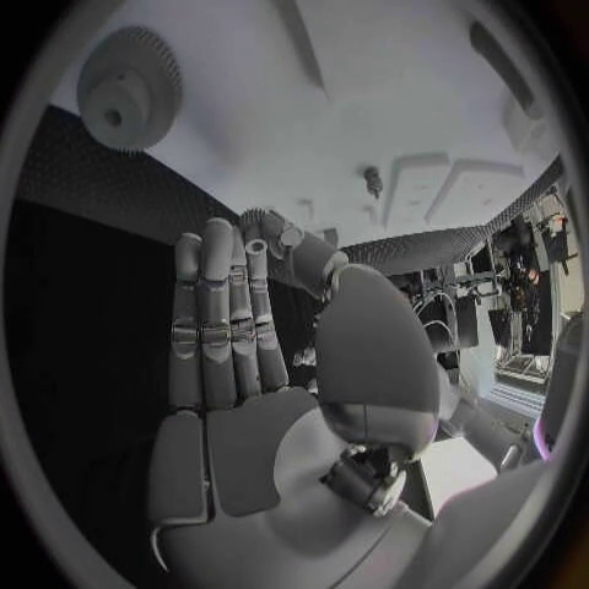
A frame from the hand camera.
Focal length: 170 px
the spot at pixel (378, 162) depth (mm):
109
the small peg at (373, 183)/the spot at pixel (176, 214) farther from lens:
spot at pixel (176, 214)
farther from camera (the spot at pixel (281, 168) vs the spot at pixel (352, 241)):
spot at pixel (352, 241)
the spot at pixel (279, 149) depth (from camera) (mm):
101
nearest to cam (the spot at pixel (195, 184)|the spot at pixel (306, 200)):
spot at pixel (195, 184)
